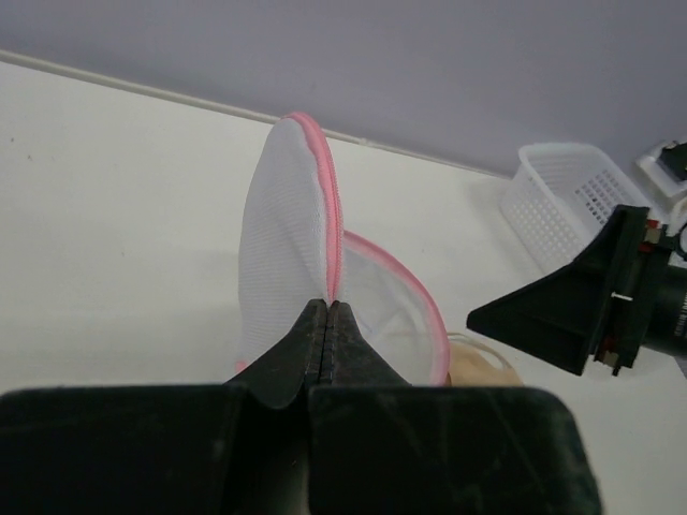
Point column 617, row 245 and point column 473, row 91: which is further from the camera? Point column 473, row 91.
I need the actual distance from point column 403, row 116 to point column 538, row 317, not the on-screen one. 46.8 centimetres.
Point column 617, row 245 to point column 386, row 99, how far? 46.0 centimetres.
